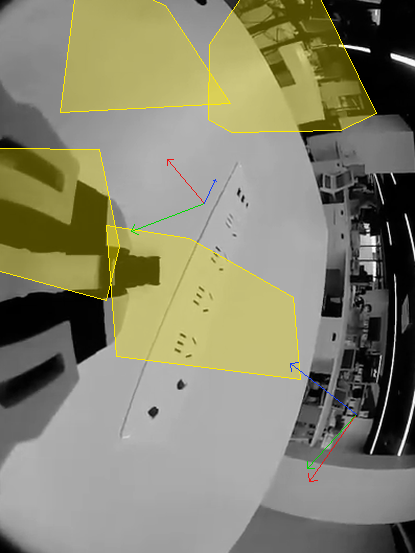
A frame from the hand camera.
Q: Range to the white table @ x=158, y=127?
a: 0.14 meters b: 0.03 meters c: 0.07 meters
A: a
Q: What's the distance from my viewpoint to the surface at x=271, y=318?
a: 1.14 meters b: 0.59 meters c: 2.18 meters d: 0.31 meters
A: d
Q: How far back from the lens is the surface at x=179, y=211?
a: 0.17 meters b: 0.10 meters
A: a
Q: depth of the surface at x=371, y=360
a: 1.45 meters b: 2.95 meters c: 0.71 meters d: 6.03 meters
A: b
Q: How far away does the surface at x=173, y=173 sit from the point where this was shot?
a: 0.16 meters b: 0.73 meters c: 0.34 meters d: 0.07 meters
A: a
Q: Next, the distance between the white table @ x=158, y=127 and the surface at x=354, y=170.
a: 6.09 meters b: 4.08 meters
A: b
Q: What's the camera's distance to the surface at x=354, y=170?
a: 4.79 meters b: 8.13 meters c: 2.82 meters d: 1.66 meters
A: c
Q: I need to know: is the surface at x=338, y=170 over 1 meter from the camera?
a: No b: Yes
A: b
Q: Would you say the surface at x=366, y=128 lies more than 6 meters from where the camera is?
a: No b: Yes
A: a
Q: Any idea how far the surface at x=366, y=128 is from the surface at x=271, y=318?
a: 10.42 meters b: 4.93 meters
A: b
